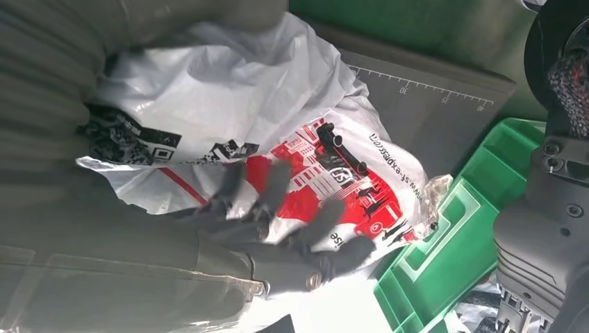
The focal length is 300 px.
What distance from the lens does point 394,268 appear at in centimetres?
52.1

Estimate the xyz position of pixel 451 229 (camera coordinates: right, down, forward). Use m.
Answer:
(0.224, 0.085, 0.423)

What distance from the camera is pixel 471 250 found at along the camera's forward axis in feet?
1.28

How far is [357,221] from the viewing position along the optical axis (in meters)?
0.20

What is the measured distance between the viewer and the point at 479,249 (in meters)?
0.38

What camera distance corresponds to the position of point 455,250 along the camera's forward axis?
0.41 m

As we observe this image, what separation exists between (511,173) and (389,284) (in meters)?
0.28

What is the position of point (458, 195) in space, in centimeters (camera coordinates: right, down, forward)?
(22.9, 3.5, 41.5)

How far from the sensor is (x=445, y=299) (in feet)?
1.37

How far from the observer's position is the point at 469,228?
1.298 feet

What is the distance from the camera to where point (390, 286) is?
0.53 meters

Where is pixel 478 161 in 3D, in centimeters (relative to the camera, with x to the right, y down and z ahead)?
(24.5, -1.1, 39.5)

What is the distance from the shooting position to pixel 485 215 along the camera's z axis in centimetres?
37.6
